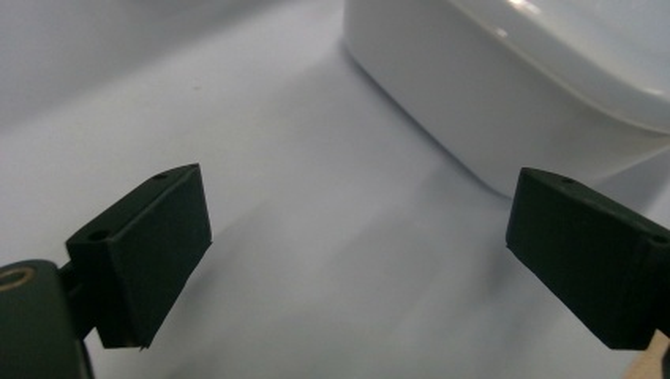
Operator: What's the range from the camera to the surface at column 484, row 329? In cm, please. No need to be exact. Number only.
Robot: 11
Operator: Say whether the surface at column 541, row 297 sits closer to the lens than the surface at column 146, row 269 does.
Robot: no
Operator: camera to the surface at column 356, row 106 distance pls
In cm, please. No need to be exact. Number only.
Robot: 14
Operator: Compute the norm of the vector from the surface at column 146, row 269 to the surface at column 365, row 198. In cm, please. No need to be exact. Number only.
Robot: 8
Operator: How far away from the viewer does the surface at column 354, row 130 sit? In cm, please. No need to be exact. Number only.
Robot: 14
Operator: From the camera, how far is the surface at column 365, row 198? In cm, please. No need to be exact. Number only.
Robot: 12
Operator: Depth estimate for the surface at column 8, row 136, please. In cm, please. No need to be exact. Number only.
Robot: 12
